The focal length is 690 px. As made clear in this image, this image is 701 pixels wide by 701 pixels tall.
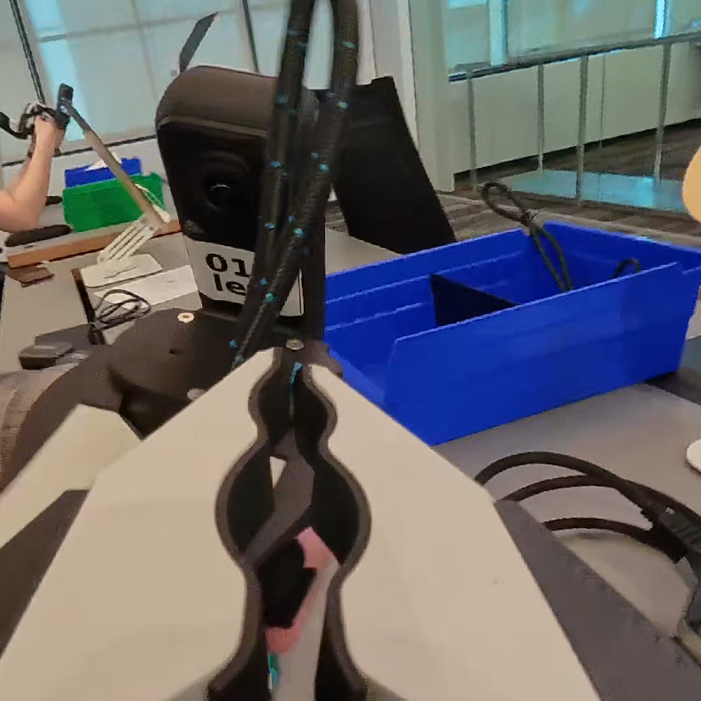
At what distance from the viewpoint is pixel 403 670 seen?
0.069 metres

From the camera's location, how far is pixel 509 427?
1.876ft

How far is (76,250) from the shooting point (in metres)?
1.856

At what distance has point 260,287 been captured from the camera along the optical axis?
16.1cm

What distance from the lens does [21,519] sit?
0.166 metres

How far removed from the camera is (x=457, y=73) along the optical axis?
17.416 ft
